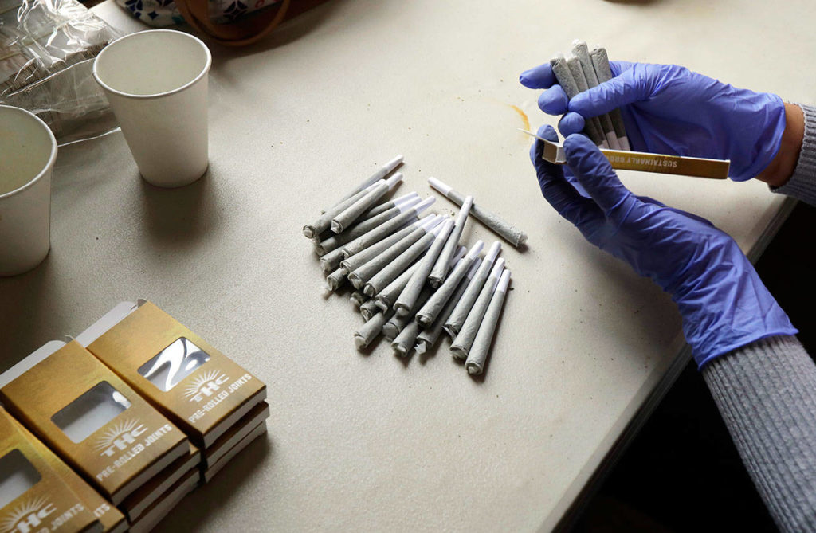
Input: please estimate depth for the white paper cup @ (159, 101)
Use millimeters.
Output: 564 millimetres
Input: please estimate depth for the blue nitrile glove @ (664, 251)
Use millimeters.
Output: 579 millimetres
Input: please estimate depth for the gold foil packaging @ (180, 377)
Use millimeters.
Output: 486 millimetres
Input: please estimate depth for point (297, 382)
Use millimeters.
Output: 546 millimetres
